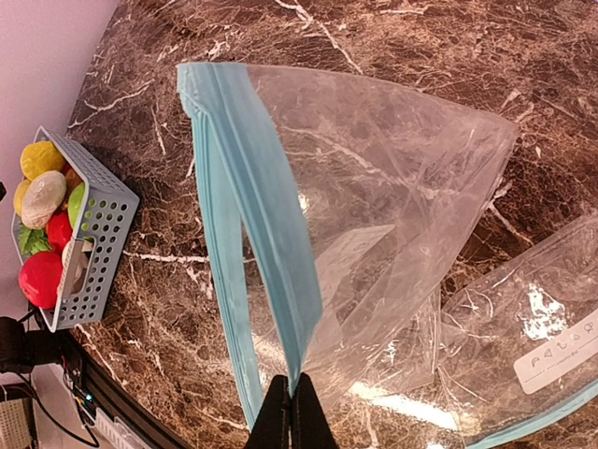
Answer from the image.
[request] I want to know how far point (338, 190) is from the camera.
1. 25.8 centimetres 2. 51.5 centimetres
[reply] 1. 25.8 centimetres
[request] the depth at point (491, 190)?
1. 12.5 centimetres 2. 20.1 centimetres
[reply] 2. 20.1 centimetres
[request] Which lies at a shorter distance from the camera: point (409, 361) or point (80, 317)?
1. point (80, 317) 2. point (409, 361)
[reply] 2. point (409, 361)
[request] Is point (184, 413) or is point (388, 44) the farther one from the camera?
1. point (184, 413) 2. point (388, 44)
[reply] 1. point (184, 413)
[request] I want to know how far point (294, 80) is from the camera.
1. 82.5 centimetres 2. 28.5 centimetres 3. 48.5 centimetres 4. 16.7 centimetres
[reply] 2. 28.5 centimetres
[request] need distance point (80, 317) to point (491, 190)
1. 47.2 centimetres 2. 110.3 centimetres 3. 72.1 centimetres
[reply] 1. 47.2 centimetres
